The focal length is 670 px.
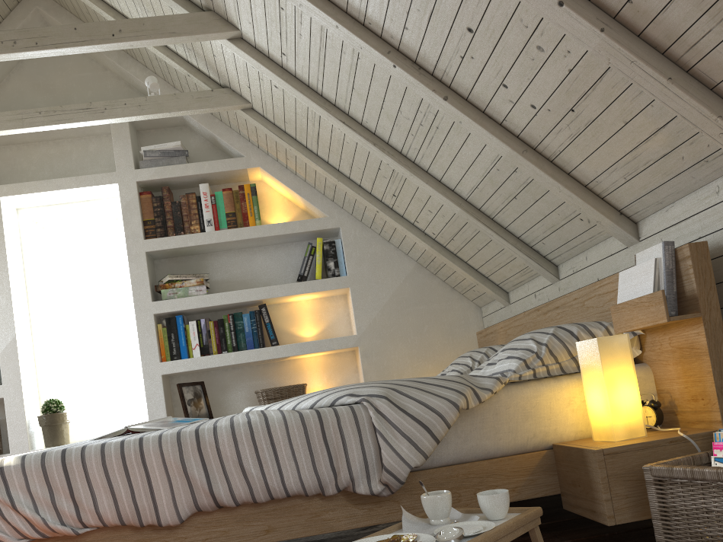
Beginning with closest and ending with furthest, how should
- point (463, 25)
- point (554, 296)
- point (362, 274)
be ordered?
point (463, 25)
point (554, 296)
point (362, 274)

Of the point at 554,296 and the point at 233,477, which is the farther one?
the point at 554,296

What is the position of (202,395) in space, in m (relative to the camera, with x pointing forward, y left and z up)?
(3.45, 0.84, -0.65)

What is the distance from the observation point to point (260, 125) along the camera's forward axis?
3245 mm

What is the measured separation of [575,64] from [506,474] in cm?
101

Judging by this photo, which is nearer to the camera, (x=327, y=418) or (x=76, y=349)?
(x=327, y=418)

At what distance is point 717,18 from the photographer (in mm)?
1286

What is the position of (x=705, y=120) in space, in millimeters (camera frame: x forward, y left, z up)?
(1445, -713, 307)

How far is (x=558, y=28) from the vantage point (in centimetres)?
150

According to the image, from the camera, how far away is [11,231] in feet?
11.8

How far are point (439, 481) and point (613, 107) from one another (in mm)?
1007

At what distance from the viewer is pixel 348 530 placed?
2310mm

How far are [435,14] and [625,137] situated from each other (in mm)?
569

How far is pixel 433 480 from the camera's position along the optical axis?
66.1 inches

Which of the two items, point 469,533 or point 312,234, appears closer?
point 469,533

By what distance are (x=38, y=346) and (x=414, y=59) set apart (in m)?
2.66

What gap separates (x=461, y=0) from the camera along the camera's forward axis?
1.69 meters

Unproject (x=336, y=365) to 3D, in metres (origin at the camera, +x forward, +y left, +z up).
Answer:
(3.71, 0.14, -0.53)

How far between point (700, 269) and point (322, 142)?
1.84 m

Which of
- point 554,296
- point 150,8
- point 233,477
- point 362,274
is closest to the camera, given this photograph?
point 233,477

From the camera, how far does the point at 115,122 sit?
3.15 meters

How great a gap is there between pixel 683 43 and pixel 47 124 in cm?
266

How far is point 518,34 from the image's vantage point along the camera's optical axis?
166 cm
